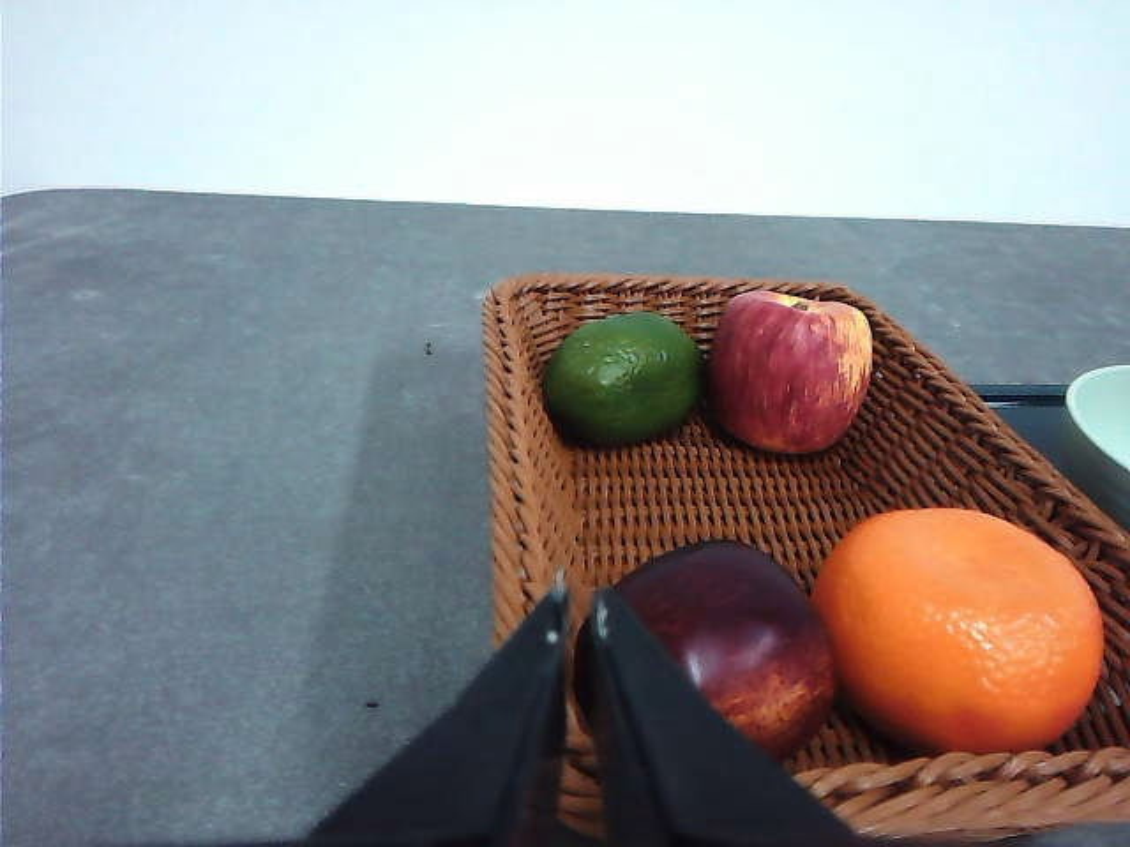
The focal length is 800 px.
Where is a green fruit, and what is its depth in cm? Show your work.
Location: (622, 374)
Edges: (546, 398), (702, 359)
Size in the image = sqrt((702 - 546)**2 + (398 - 359)**2) = 161 px
Real size ~ 7.3 cm
Distance from the camera = focal length * real size / size in the image = 800 * 7.3 / 161 = 36.3 cm
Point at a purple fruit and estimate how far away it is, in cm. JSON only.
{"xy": [733, 641], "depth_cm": 19.8}
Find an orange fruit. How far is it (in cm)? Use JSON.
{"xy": [957, 625], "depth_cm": 21.1}
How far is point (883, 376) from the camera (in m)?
0.369
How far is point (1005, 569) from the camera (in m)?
0.222
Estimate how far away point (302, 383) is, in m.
0.424
